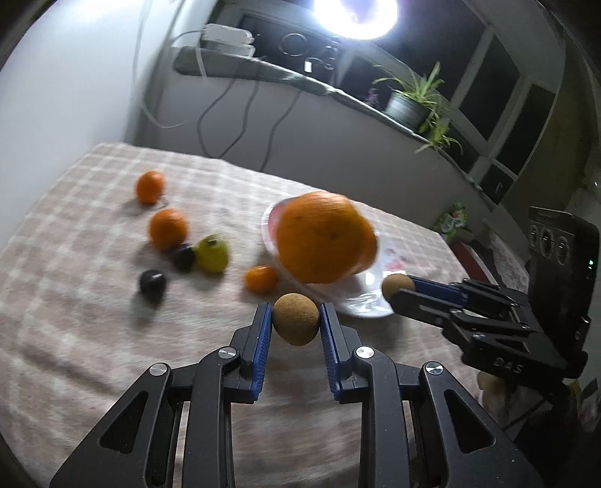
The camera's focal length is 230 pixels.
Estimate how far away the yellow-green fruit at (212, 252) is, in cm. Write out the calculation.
Real size ≈ 3.5 cm
Opposite edges: (212, 234), (212, 274)
Size in the image = 274 − 234 = 40 px
Depth = focal length × real size ÷ size in the image = 230 × 3.5 ÷ 40 = 20.1 cm
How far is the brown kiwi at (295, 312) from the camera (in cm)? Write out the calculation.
Real size ≈ 2.8 cm
Opposite edges: (295, 293), (295, 346)
Size in the image = 346 − 293 = 53 px
Depth = focal length × real size ÷ size in the image = 230 × 2.8 ÷ 53 = 12.2 cm
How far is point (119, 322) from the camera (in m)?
0.125
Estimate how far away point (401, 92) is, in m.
0.572
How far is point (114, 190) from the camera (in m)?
0.211
